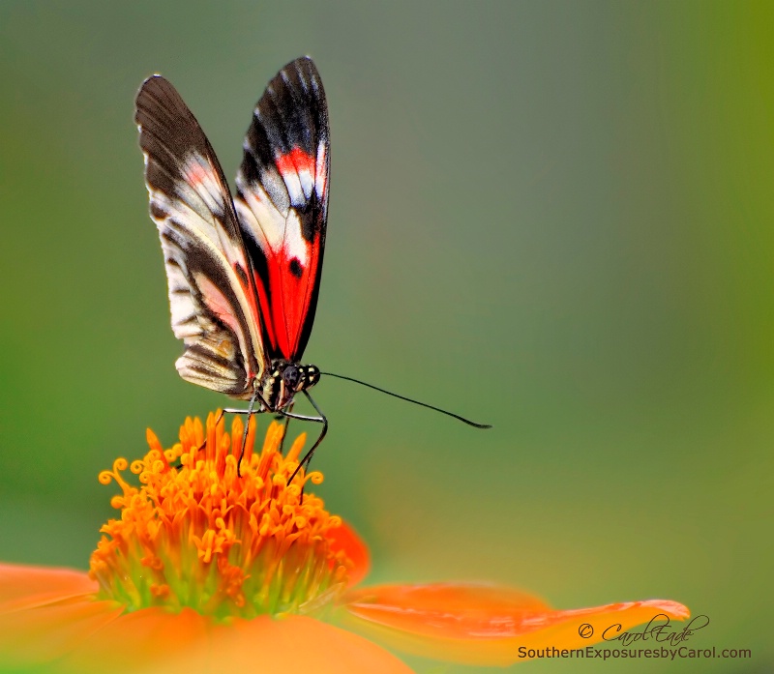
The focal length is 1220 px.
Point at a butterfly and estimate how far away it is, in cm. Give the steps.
Position in the image: (243, 239)
Edge pixels: (246, 427), (269, 82)
Apparent size = √((269 - 246)² + (427 - 82)²) = 346 px
Physical size ≈ 3.7 cm
Distance from the camera = focal length · physical size / apparent size = 1220 · 3.7 / 346 = 13.0 cm
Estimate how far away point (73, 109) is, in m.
0.160
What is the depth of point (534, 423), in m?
0.165
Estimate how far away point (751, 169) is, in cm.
16.6
